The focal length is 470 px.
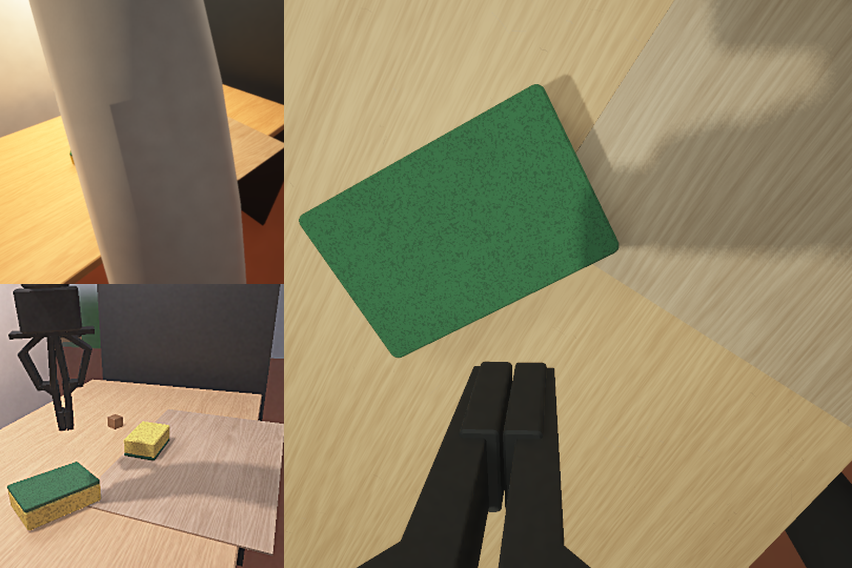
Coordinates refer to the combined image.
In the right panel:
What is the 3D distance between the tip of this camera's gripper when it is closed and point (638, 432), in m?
0.17

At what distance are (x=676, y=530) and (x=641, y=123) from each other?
240 millimetres

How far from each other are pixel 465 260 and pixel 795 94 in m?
0.16

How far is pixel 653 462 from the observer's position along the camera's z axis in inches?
10.86

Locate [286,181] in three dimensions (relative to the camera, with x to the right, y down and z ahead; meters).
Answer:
(-0.131, -0.048, 0.215)

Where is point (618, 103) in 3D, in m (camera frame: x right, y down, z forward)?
(0.022, -0.079, 0.208)

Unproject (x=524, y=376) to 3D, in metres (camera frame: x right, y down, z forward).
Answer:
(-0.009, 0.020, 0.101)

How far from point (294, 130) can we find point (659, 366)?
0.692 ft

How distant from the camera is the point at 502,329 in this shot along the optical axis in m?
0.24

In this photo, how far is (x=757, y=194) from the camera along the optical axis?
22.3cm

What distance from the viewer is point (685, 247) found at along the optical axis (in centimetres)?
23.1

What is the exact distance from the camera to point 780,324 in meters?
0.25

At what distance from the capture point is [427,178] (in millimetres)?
181

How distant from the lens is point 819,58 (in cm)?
20.5

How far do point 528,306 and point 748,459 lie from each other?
15.8cm

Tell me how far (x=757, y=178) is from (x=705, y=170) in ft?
0.08

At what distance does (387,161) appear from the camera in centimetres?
21.4

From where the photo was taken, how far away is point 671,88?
0.21 m

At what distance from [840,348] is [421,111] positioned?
239mm
